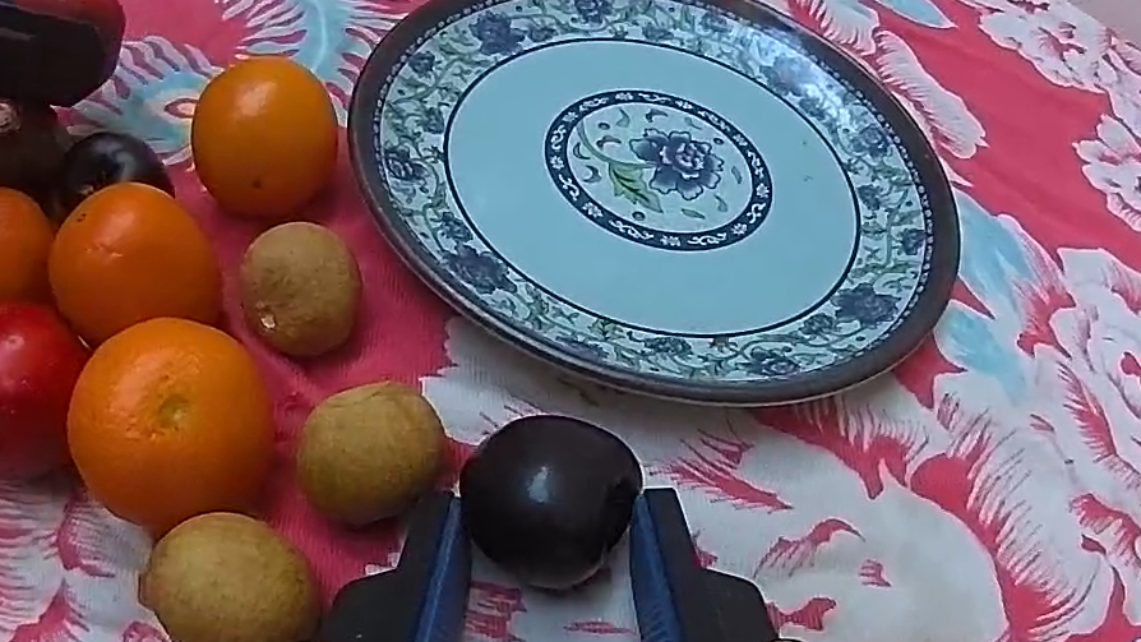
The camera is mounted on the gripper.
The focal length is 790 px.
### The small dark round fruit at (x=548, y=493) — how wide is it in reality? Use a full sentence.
To fit around the small dark round fruit at (x=548, y=493), the fingers should spread 2.5 centimeters.

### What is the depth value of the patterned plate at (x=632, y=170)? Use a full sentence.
From the lens, the patterned plate at (x=632, y=170) is about 18.4 centimeters away.

